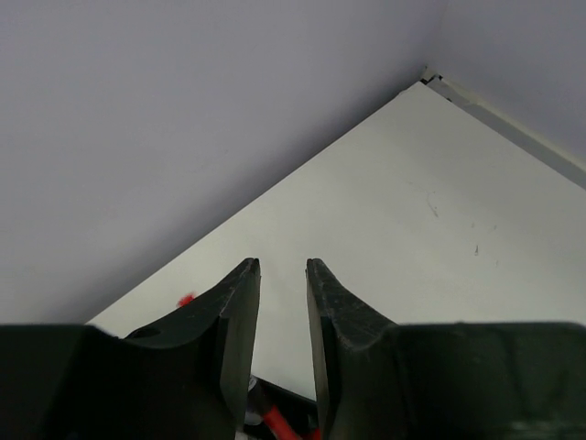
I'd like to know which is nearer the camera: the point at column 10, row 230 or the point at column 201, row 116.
point at column 10, row 230

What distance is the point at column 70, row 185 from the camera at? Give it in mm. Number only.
233

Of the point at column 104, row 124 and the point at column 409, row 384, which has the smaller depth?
point at column 409, row 384

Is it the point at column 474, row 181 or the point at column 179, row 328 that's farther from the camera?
point at column 474, row 181

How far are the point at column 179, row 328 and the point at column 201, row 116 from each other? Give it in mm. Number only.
225

